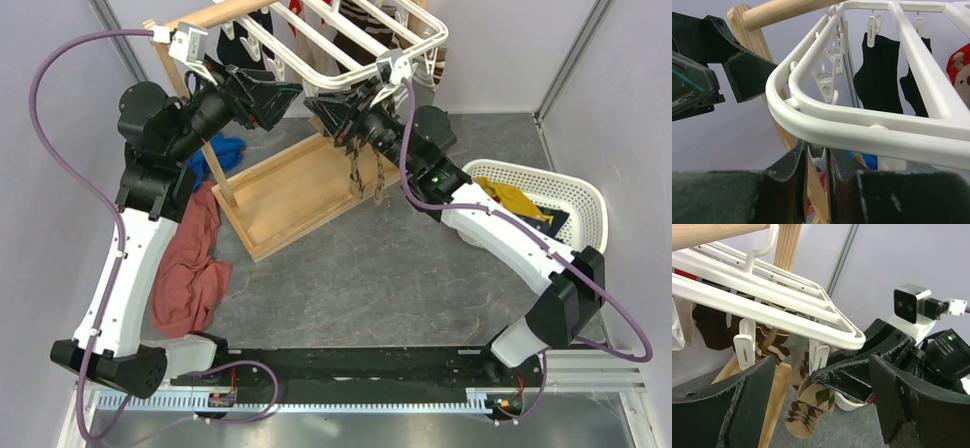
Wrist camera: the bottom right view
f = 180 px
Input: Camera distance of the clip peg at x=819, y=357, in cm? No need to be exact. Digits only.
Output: 20
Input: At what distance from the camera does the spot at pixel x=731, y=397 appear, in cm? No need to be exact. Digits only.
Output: 8
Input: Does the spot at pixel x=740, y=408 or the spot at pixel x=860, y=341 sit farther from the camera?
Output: spot at pixel x=860, y=341
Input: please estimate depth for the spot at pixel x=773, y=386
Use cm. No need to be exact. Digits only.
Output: 70
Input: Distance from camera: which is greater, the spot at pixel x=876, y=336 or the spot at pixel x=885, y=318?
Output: spot at pixel x=885, y=318
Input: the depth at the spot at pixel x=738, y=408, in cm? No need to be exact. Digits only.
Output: 9
